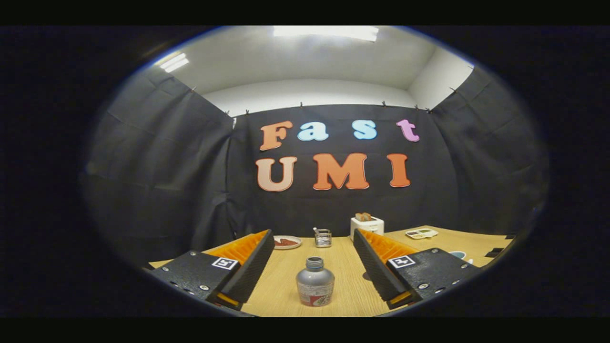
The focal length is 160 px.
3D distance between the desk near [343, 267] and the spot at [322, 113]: 45.0 in
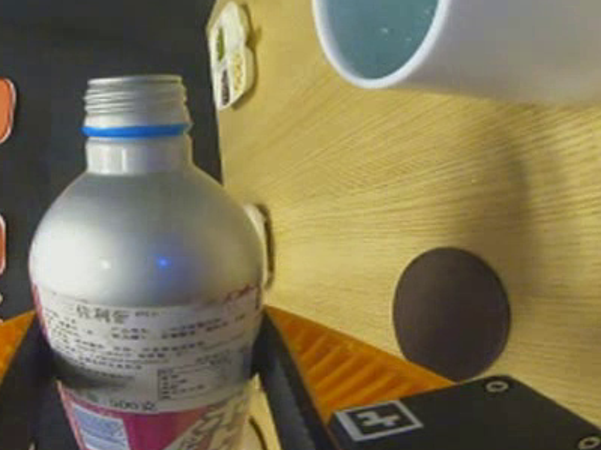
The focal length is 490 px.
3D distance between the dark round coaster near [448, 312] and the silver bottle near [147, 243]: 7.7 in
